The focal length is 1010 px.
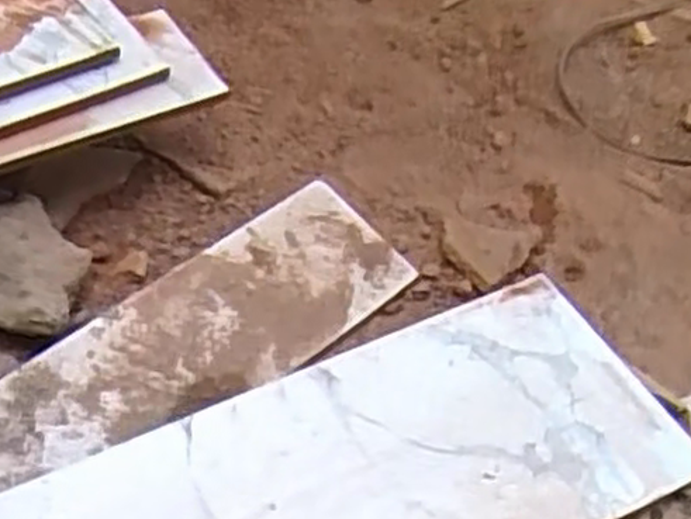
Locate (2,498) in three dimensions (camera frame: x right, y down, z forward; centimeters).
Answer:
(-17.9, 12.4, 52.0)

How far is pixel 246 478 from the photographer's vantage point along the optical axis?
0.534m

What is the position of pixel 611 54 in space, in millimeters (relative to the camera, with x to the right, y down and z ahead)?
(201, -156, 777)

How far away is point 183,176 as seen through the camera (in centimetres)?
68.2

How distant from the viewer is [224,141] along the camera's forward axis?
0.700 metres

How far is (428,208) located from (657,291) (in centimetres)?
16.0

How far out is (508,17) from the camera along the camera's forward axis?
2.593ft

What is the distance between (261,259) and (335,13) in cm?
25.3

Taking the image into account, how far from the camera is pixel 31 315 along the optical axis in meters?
0.571

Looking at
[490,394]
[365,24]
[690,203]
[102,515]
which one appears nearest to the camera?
[102,515]

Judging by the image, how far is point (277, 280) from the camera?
63.1 centimetres

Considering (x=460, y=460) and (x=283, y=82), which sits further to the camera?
(x=283, y=82)

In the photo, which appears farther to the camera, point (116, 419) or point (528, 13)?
point (528, 13)

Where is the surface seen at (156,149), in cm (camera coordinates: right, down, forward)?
(-12.9, -7.5, 69.0)

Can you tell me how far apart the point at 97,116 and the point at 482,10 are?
329mm

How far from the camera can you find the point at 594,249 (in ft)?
2.265

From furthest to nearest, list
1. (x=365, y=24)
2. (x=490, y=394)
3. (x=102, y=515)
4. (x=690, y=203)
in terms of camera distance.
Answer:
(x=365, y=24) > (x=690, y=203) > (x=490, y=394) > (x=102, y=515)

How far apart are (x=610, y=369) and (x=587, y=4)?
0.331 metres

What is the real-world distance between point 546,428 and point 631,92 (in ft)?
1.000

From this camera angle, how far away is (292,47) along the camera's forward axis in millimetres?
767

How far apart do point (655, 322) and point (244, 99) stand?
1.050 feet

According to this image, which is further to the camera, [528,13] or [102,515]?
[528,13]

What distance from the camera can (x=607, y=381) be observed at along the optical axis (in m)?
0.600
